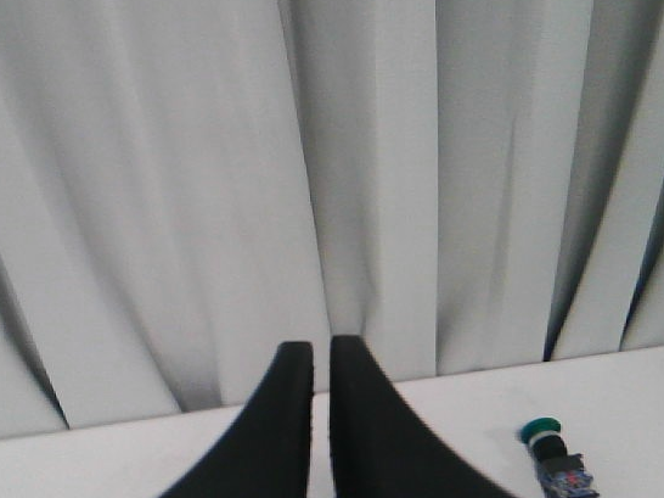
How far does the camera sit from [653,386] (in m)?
0.621

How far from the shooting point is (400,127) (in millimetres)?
450

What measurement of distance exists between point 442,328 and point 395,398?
55.7 cm

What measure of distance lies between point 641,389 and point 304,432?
2.069ft

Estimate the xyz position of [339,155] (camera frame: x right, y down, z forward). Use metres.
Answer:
(0.006, -0.077, 0.486)

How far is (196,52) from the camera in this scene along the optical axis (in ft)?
1.330

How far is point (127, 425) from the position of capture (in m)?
0.637

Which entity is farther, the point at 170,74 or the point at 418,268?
the point at 418,268

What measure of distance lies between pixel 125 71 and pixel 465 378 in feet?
1.494

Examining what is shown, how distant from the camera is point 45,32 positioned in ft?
1.320

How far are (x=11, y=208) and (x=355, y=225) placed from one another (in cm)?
27.2

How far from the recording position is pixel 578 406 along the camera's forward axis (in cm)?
61.0

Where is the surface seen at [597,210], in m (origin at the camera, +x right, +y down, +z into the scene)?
(0.243, -0.036, 0.544)

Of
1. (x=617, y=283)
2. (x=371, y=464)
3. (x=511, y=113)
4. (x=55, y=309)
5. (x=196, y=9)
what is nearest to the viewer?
(x=371, y=464)

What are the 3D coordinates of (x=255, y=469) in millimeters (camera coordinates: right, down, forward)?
(-9, 26, 73)

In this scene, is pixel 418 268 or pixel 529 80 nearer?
pixel 529 80

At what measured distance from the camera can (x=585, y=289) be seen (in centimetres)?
59.1

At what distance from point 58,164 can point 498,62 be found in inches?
13.32

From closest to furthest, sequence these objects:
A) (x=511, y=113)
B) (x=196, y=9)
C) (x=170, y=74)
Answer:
1. (x=196, y=9)
2. (x=170, y=74)
3. (x=511, y=113)

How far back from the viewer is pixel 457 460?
0.243ft

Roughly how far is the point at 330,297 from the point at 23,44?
336 mm

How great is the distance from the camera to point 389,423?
0.083 meters

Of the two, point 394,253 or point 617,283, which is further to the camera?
point 617,283
